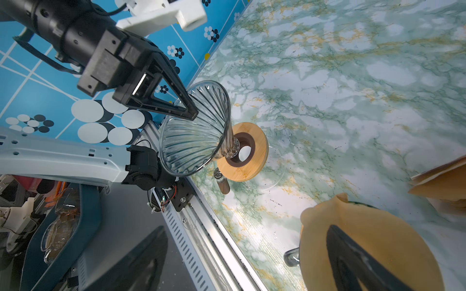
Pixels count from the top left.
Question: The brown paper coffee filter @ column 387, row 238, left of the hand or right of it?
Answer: right

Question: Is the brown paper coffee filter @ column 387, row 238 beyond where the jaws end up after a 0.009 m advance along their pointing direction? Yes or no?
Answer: Yes.

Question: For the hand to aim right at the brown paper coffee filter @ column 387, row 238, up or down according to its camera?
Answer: down

